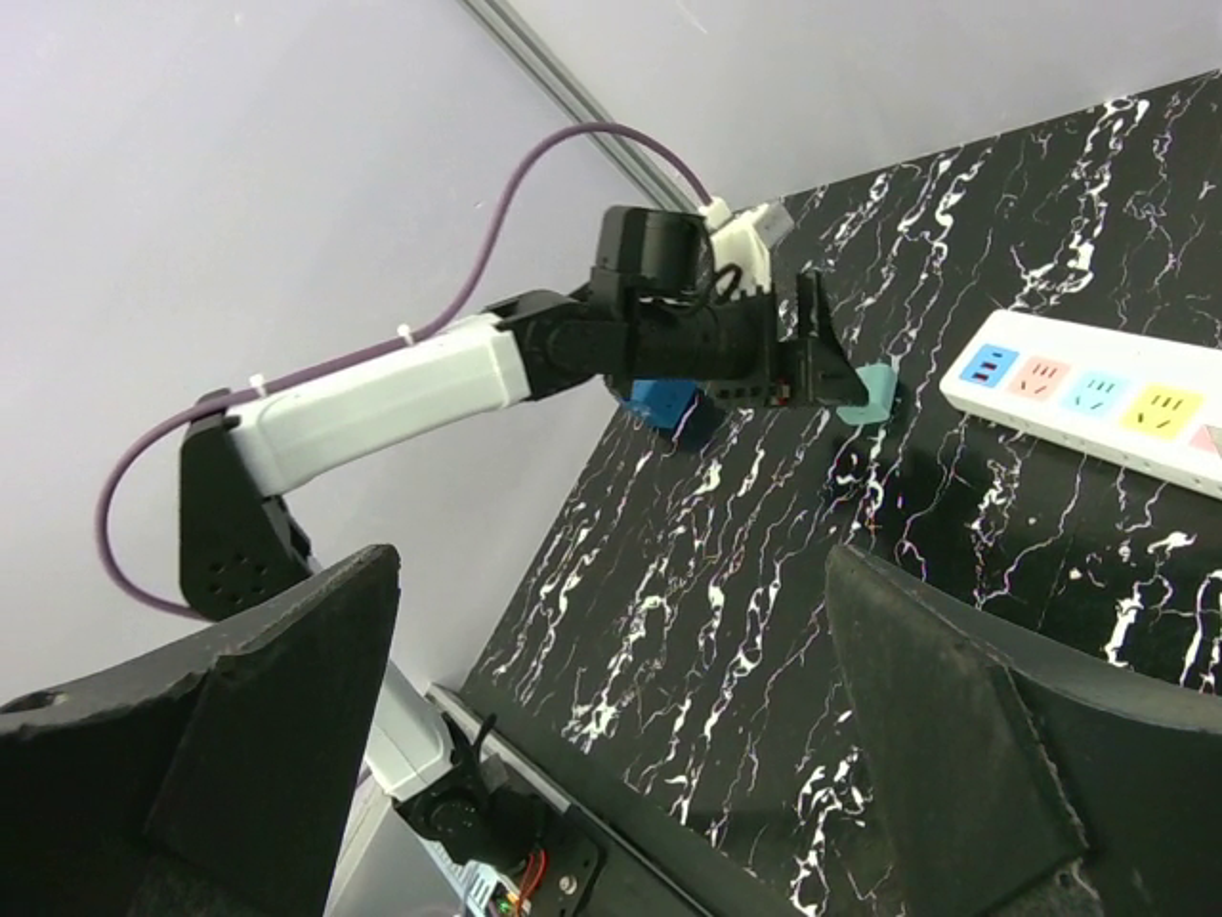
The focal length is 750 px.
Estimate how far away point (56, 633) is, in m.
0.72
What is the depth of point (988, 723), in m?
0.09
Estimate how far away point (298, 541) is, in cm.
51.2
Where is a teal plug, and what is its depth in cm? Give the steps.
Pixel: (881, 381)
Endpoints: (857, 424), (888, 365)
Size in pixels = √((888 - 857)² + (424 - 365)²) = 67 px
Real size ≈ 5.7 cm
Distance = focal length × real size / size in pixels = 750 × 5.7 / 67 = 63.8 cm
